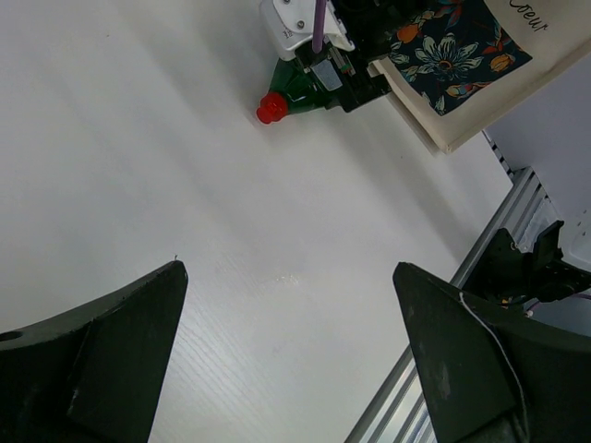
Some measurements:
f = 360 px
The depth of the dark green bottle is 39.8 cm.
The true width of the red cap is 3.4 cm.
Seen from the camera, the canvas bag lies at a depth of 40.2 cm.
